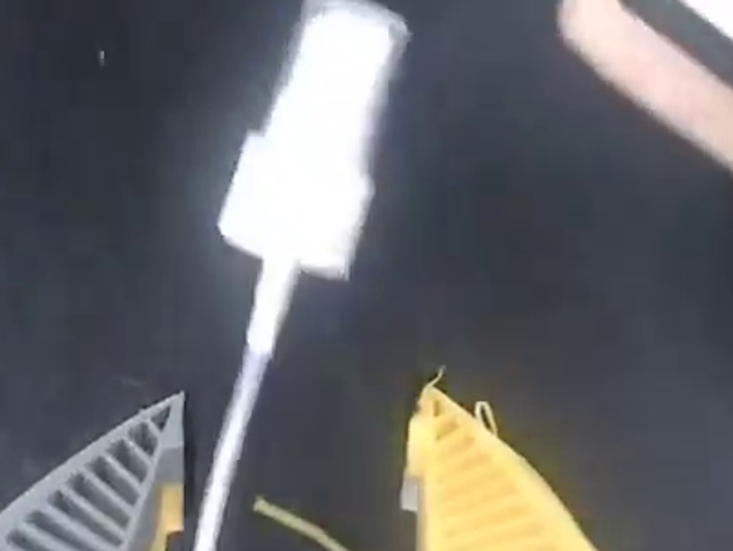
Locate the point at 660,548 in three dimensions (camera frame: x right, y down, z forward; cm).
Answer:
(5.6, 5.2, 16.5)

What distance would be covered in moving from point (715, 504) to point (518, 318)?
0.050 metres

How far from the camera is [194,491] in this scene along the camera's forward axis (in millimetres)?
169

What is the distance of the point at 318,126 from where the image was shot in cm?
15.8

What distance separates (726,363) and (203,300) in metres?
0.099

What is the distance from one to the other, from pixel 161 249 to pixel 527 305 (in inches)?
2.87

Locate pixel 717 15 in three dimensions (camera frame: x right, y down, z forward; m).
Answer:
(0.056, -0.042, 0.142)

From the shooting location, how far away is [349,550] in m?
0.169

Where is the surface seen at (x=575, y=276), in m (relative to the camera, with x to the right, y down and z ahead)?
(0.039, 0.000, 0.163)

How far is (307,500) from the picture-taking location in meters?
0.169

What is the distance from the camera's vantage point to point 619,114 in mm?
155

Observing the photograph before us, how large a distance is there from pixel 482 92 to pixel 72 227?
85 mm

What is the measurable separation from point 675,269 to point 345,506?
7.8 cm

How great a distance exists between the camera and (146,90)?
16.1cm

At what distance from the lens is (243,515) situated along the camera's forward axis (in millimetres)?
170

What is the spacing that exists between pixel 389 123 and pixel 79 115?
0.203 feet

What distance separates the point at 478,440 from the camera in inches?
4.87

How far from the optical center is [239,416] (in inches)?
6.60
